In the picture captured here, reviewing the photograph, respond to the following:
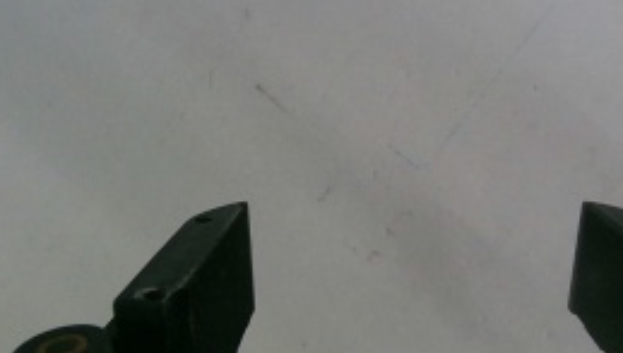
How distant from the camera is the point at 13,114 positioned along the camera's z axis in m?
0.208

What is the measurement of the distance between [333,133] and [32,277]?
124mm

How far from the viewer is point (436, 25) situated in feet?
0.596

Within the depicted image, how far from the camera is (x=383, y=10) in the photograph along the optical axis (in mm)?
185

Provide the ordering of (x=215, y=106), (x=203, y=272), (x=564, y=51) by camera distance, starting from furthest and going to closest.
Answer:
(x=215, y=106) → (x=564, y=51) → (x=203, y=272)

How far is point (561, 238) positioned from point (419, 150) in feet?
0.188

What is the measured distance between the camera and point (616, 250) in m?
0.083

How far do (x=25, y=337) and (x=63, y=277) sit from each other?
27 mm

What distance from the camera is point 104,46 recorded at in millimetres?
203

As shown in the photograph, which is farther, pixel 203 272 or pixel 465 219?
pixel 465 219

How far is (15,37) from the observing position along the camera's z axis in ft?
0.687

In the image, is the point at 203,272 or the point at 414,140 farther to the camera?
the point at 414,140

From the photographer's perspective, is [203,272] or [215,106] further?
[215,106]

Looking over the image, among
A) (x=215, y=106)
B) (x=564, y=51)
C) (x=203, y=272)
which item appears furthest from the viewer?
(x=215, y=106)

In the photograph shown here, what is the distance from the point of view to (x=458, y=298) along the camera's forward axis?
0.574 feet

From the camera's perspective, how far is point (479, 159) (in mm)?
177

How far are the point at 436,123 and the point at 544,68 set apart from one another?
0.041 metres

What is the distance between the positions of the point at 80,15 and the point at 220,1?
53 mm

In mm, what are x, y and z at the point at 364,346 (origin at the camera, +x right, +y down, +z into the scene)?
(19, 60, 180)

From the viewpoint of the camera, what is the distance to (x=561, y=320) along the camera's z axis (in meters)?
0.168

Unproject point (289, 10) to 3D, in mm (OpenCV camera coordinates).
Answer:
(-7, -59, 191)

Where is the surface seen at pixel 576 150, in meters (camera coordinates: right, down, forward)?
(0.090, -0.009, 0.171)

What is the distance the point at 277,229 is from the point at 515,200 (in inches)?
3.30
